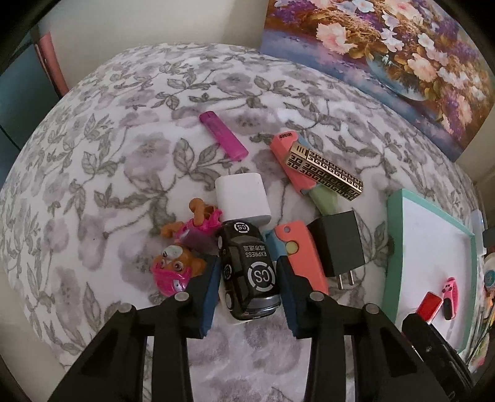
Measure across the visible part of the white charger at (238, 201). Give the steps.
True size ≈ 4.2 cm
Endpoints: (217, 204), (267, 197)
Apparent size = √((267 − 217)² + (204 − 197)²) = 50 px
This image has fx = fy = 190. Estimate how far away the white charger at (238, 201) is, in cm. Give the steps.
Distance from the camera = focal length × true size / apparent size = 190 × 4.2 / 50 = 16.0 cm
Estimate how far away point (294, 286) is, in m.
0.089
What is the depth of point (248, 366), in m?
0.124
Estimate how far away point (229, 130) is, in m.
0.203
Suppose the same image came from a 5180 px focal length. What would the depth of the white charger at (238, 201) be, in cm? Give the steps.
Distance from the camera = focal length × true size / apparent size = 5180 × 4.2 / 50 = 435.1 cm
